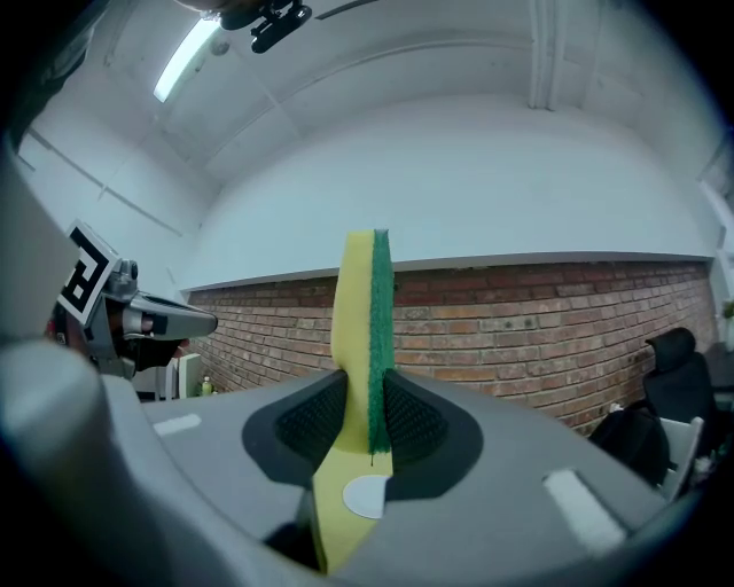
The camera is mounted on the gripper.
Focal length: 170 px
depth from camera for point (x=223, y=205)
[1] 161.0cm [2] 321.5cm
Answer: 1
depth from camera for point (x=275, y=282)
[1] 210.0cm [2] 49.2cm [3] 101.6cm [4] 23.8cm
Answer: 3
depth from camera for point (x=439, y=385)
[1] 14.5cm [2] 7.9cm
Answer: 2
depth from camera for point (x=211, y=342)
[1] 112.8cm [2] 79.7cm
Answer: 1
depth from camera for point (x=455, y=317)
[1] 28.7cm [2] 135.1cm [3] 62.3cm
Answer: 3
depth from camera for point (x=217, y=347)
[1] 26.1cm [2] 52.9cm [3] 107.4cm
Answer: 3
